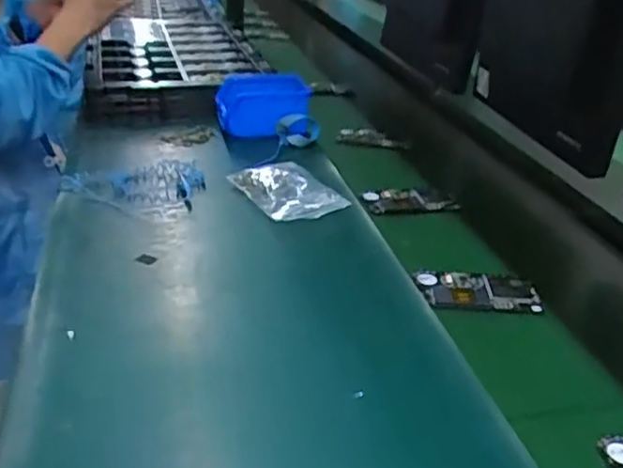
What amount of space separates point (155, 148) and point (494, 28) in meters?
0.612

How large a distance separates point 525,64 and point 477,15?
0.440 feet

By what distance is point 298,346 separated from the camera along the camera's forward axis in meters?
0.577

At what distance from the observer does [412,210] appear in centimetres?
82.7

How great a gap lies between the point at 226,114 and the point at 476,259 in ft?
1.400

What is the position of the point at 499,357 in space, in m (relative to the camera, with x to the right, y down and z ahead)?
(0.162, 0.107, 0.558)

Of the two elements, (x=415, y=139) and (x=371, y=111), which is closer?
(x=415, y=139)

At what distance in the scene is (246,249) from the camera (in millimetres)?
702

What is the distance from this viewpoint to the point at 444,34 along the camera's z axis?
1.165m

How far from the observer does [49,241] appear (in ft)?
2.341

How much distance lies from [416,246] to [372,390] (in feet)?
0.875

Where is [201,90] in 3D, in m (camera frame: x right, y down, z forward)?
(-0.175, -0.228, 1.051)

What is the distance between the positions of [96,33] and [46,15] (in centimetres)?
9.2

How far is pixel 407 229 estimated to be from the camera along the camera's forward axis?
0.783 m

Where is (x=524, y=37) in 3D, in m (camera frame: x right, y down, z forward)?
(0.343, -0.318, 1.043)

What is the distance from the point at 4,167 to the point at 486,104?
809 mm

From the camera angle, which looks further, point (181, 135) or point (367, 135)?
point (367, 135)

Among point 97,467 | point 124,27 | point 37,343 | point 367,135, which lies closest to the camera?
point 97,467

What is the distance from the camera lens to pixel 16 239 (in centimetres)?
101.0

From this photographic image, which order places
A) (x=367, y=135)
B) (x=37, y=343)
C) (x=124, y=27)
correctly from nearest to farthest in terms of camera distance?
(x=37, y=343)
(x=367, y=135)
(x=124, y=27)

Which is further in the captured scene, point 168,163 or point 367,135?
point 367,135

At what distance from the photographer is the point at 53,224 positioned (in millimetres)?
726

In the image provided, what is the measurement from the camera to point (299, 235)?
73.7 centimetres
